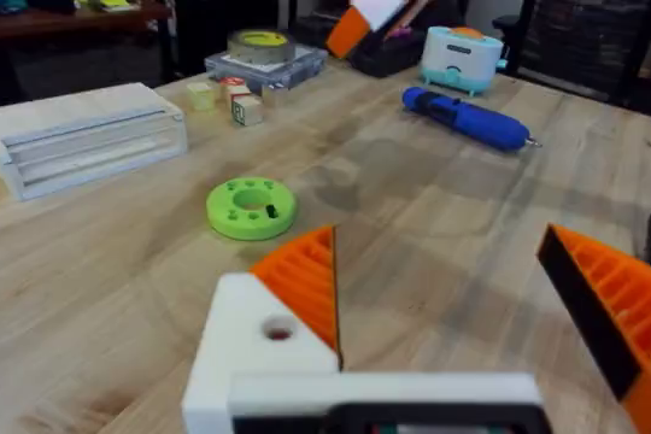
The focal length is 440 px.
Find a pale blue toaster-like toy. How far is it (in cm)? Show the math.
Location: (462, 56)
Opposite edges: (423, 50), (496, 69)
Size in pixels = sqrt((496 - 423)^2 + (69 - 50)^2) = 75 px
True size: about 13.1 cm
Distance from the camera = focal length * true size / size in pixels = 440 * 13.1 / 75 = 76.9 cm
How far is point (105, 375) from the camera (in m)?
0.298
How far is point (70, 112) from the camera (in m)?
0.479
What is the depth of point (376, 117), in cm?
68.2
